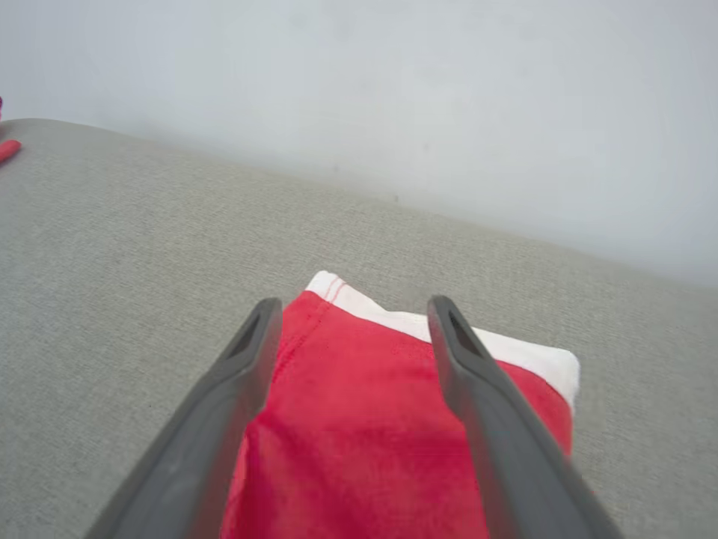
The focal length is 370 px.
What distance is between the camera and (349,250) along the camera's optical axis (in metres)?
0.298

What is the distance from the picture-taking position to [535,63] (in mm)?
366

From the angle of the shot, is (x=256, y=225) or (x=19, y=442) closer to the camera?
(x=19, y=442)

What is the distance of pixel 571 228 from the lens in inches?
17.97

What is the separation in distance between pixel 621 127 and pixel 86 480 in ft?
1.702

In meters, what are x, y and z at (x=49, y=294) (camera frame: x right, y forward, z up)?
(-0.219, 0.256, -0.018)

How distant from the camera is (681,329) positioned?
249 millimetres

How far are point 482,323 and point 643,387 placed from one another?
0.105m

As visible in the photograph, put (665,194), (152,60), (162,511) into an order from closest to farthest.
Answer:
(162,511)
(665,194)
(152,60)

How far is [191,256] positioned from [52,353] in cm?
10.8

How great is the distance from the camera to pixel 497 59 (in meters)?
0.377

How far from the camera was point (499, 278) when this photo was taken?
0.921 ft

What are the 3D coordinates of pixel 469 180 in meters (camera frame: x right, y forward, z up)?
(0.142, 0.470, 0.114)

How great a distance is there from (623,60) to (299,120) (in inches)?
14.52

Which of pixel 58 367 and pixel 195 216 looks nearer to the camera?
pixel 58 367

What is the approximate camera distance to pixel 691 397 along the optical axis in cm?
20.9

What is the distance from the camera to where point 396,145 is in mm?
479

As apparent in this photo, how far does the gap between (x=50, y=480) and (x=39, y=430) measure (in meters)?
0.031

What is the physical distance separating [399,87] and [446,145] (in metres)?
0.087

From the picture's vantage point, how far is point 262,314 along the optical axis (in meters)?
0.100

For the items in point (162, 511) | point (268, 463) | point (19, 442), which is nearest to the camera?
point (162, 511)

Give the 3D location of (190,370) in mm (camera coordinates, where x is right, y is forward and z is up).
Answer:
(-101, 216, -61)

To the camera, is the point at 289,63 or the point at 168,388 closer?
the point at 168,388
